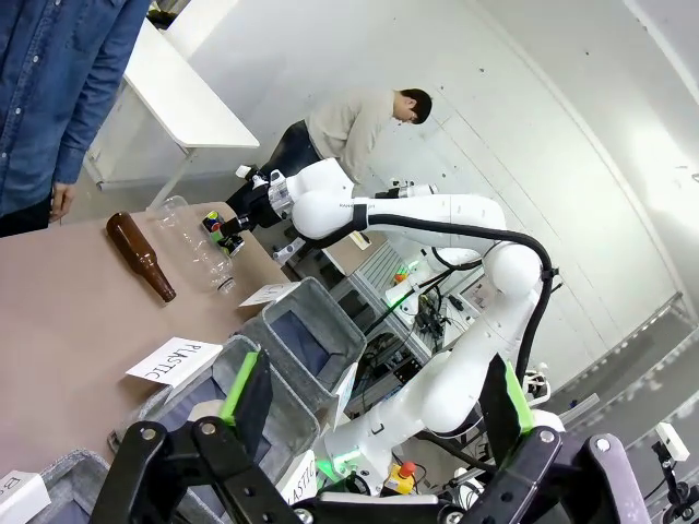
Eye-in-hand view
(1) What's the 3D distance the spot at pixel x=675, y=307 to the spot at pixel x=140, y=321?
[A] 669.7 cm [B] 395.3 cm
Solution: [B] 395.3 cm
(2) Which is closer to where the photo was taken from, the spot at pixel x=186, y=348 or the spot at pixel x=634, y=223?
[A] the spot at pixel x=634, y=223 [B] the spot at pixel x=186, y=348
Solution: [B] the spot at pixel x=186, y=348
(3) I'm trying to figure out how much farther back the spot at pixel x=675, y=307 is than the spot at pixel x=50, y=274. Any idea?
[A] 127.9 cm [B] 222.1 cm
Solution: [B] 222.1 cm
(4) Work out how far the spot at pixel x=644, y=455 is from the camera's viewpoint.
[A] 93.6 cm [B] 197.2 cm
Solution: [B] 197.2 cm
